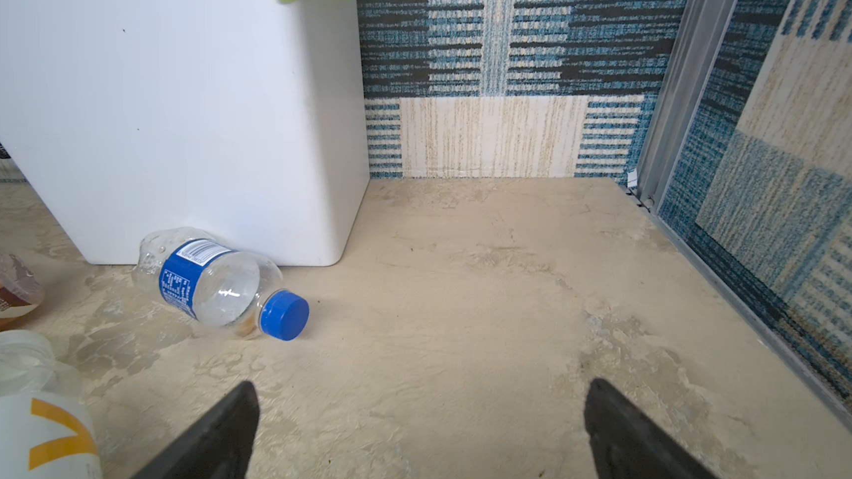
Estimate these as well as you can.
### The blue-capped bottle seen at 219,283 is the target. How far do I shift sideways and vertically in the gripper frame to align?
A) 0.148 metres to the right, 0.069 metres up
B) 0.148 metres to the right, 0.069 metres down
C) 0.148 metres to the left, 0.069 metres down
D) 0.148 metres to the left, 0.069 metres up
C)

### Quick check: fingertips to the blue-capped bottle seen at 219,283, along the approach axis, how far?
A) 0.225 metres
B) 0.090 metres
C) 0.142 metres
C)

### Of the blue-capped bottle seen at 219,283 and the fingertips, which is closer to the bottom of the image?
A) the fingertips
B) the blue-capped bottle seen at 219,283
A)

